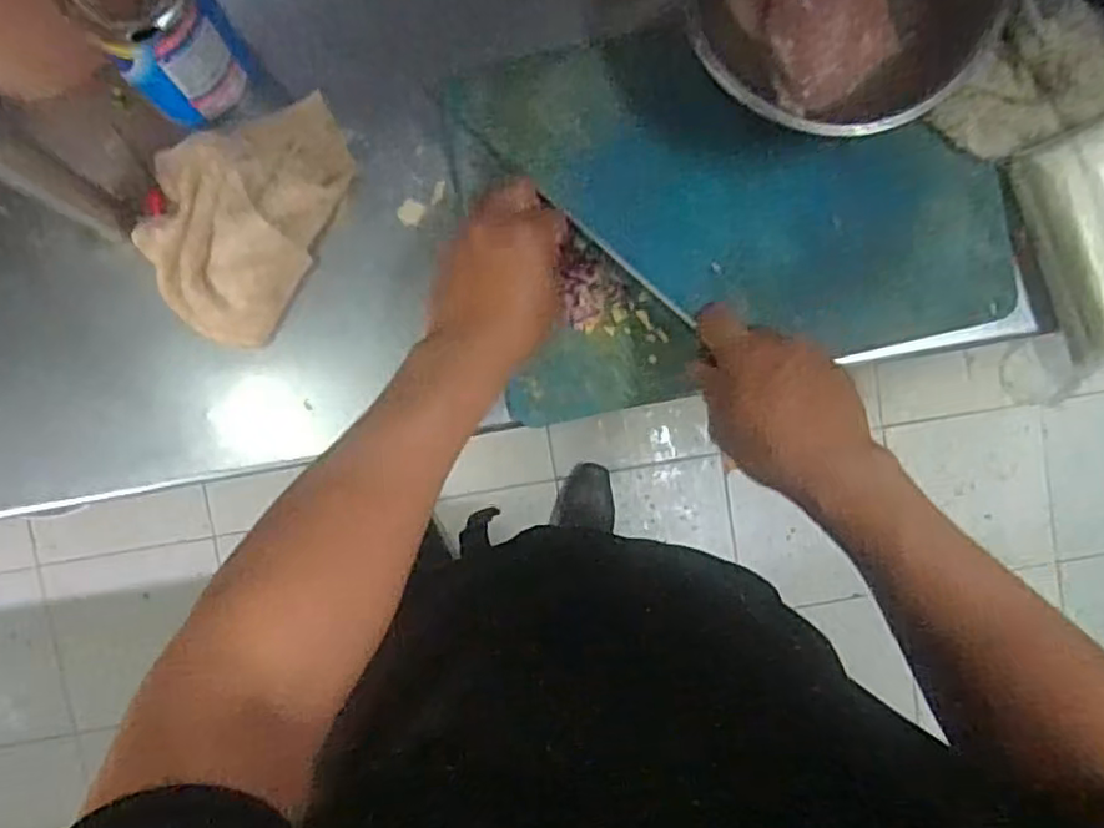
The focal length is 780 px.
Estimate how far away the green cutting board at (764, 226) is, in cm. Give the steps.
Opposite edges: (510, 385), (1019, 284)
True size ≈ 35.6 cm
Size in pixels = sqrt((1019 - 510)^2 + (385 - 284)^2) = 519 px
Distance from the camera = focal length * true size / size in pixels = 780 * 35.6 / 519 = 53.5 cm
